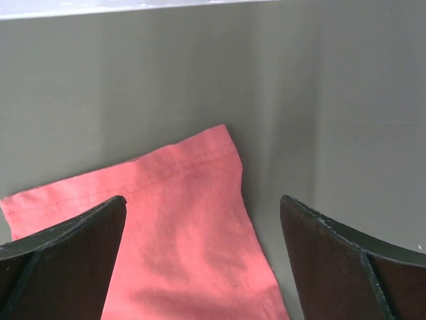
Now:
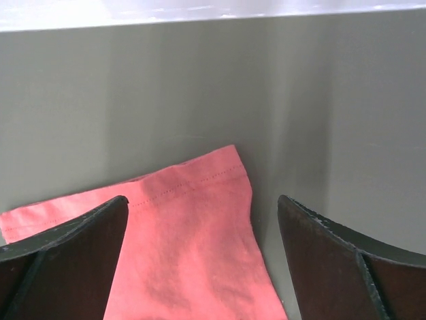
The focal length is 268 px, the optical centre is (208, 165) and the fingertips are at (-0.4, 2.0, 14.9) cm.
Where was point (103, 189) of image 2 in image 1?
[102, 171]
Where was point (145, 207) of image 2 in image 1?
[142, 185]
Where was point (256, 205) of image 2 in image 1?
[247, 179]
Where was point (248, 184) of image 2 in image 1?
[238, 160]
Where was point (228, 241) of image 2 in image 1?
[222, 215]
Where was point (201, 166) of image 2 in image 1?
[194, 145]
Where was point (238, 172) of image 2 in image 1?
[229, 150]
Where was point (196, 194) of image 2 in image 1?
[189, 172]
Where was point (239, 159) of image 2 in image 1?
[229, 137]
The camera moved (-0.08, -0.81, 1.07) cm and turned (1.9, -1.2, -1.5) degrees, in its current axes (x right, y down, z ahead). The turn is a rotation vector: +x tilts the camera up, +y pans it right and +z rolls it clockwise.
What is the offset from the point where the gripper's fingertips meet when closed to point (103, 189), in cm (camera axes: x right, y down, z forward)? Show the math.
Same point in image 1: (102, 171)
Lens distortion: small
Corrected for the turn = (102, 171) rotated by (-1.9, 1.2, 1.5) degrees = (108, 177)
Shift in y = 177 - 189 = -12 px
Pixels from centre = 177 - 165 = 12 px
Depth = (focal length × move down - pixels from centre × move ahead) / shift = (268 × (-0.81) - 12 × 1.07) / (-12) = (-217.08 - 12.84) / (-12) = -229.92 / (-12) = 19.2 cm
Right of the camera = (x - centre x) × depth / focal length = (103 - 208) × 19.2 / 268 = -7.5 cm
Down from the camera = (y - centre y) × depth / focal length = (189 - 165) × 19.2 / 268 = 1.7 cm
Offset = (right, down, depth) - fingertips = (-7.5, 1.7, 19.2) - (-0.4, 2.0, 14.9) = (-7.1, -0.3, 4.3) cm
Between the fingers? no
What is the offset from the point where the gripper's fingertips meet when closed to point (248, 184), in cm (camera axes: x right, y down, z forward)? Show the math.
Same point in image 1: (238, 160)
Lens distortion: small
Corrected for the turn = (238, 160) rotated by (-1.9, 1.2, 1.5) degrees = (244, 170)
Shift in y = 170 - 184 = -14 px
Pixels from centre = 170 - 165 = 5 px
Depth = (focal length × move down - pixels from centre × move ahead) / shift = (268 × (-0.81) - 5 × 1.07) / (-14) = (-217.08 - 5.35) / (-14) = -222.43 / (-14) = 15.9 cm
Right of the camera = (x - centre x) × depth / focal length = (248 - 208) × 15.9 / 268 = 2.4 cm
Down from the camera = (y - centre y) × depth / focal length = (184 - 165) × 15.9 / 268 = 1.1 cm
Offset = (right, down, depth) - fingertips = (2.4, 1.1, 15.9) - (-0.4, 2.0, 14.9) = (2.8, -0.9, 1.0) cm
Between the fingers? maybe
